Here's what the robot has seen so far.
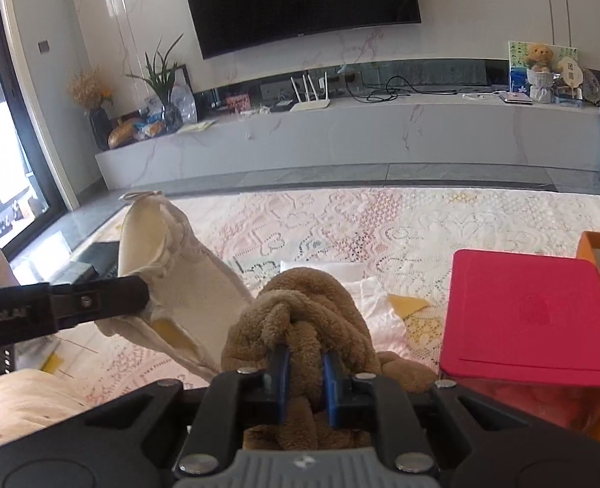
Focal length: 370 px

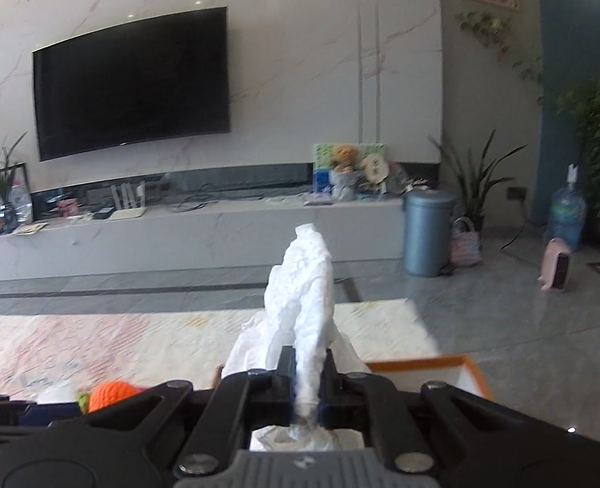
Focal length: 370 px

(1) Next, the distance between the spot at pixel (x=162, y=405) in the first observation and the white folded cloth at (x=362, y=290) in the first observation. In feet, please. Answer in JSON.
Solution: {"result_ft": 1.0}
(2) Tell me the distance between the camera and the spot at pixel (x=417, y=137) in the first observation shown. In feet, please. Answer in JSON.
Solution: {"result_ft": 5.3}
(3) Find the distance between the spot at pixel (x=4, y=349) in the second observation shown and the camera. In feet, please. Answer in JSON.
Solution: {"result_ft": 1.8}
